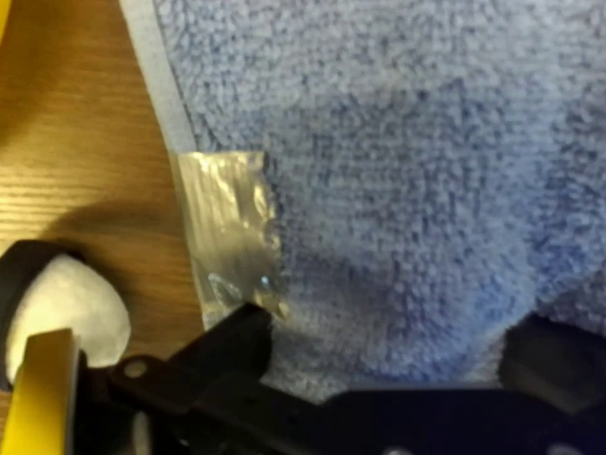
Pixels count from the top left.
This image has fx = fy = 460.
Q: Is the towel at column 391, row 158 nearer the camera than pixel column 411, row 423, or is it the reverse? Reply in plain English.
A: Between pixel column 411, row 423 and the towel at column 391, row 158, the nearer to the camera turns out to be pixel column 411, row 423.
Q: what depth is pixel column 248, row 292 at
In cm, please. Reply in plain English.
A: Pixel column 248, row 292 has a depth from the camera of 15 cm.
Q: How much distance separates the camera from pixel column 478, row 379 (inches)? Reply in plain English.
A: In this image, the depth of pixel column 478, row 379 is roughly 5 in.
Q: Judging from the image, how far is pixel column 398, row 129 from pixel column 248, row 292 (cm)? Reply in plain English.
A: The segment joining pixel column 398, row 129 and pixel column 248, row 292 has a length of 7 cm.
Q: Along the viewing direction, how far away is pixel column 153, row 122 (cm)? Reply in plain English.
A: Along the camera's viewing axis, pixel column 153, row 122 is 14 cm out.
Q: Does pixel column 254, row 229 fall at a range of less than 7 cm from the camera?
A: no
